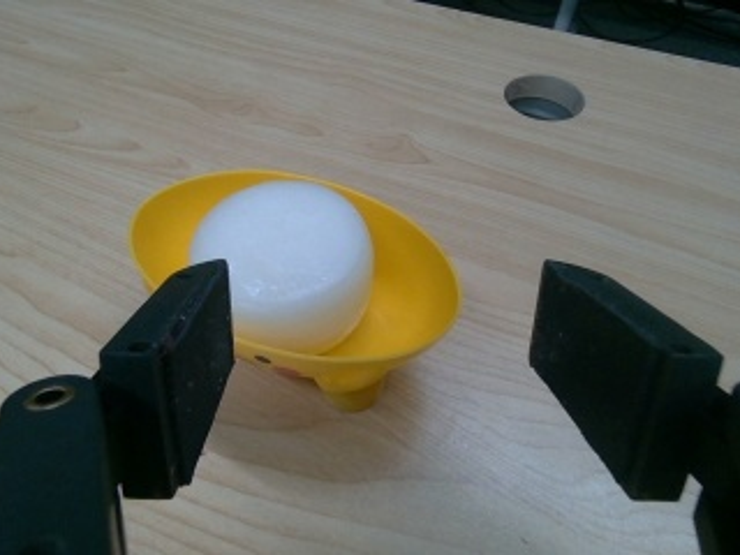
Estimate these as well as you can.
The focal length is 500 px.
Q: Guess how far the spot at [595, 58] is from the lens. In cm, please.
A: About 35.4 cm.
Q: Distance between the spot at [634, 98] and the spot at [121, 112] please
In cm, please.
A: About 33.2 cm.
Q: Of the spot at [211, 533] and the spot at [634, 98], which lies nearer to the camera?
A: The spot at [211, 533].
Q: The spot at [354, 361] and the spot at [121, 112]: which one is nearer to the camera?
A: The spot at [354, 361].
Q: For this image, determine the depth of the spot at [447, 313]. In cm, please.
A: About 17.0 cm.
